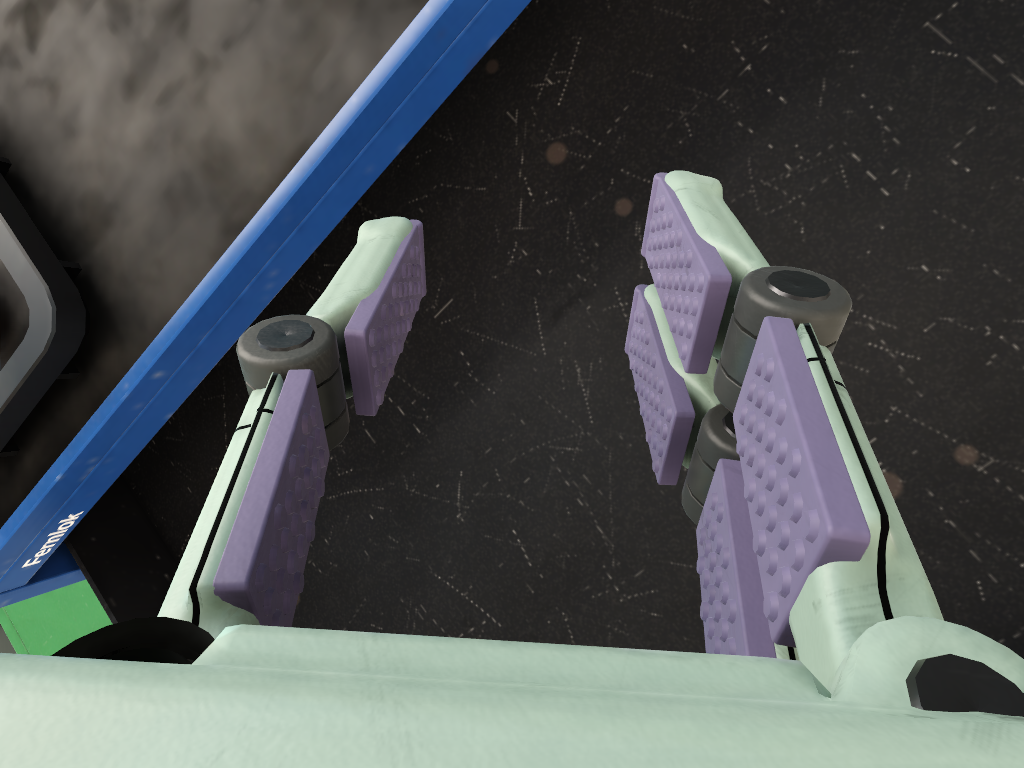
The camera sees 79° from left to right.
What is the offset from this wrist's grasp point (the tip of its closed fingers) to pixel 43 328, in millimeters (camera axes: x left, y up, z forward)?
(208, 7, 142)

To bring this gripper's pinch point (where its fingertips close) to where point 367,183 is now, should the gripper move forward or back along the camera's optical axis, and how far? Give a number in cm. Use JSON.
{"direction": "forward", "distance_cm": 14.6}

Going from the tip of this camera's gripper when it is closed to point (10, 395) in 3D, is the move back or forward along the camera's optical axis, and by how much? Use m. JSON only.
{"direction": "forward", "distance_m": 0.151}

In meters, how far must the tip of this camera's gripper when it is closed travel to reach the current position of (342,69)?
0.178

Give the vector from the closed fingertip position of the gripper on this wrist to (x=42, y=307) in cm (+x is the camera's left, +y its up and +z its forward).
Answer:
(20.8, 1.6, 14.2)

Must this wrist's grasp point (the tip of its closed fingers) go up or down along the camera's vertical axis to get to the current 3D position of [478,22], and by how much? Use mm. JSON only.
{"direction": "up", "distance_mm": 122}

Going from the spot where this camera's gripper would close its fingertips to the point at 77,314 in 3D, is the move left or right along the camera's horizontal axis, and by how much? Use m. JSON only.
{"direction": "left", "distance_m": 0.198}

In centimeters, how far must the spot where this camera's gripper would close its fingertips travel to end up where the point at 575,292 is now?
20.6

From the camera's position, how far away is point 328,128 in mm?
242

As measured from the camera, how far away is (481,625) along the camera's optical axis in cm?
35.6

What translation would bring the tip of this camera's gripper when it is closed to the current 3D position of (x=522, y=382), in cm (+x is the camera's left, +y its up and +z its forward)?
(-0.2, -1.7, 21.4)

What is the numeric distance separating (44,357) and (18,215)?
0.233 feet

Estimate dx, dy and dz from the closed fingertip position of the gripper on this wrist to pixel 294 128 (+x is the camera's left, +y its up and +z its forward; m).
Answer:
(0.094, 0.089, 0.130)

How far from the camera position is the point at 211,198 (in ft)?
0.904

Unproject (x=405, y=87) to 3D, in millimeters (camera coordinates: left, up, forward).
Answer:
(42, 116, 243)

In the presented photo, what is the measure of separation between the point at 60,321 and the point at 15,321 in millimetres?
71

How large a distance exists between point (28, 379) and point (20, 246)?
0.194 feet

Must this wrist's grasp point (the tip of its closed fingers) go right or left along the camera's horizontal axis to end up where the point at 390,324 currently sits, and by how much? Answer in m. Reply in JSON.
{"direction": "left", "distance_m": 0.026}

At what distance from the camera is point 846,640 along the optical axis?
50mm

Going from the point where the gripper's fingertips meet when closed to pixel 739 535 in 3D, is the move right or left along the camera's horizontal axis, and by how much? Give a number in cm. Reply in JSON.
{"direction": "right", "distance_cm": 2.8}
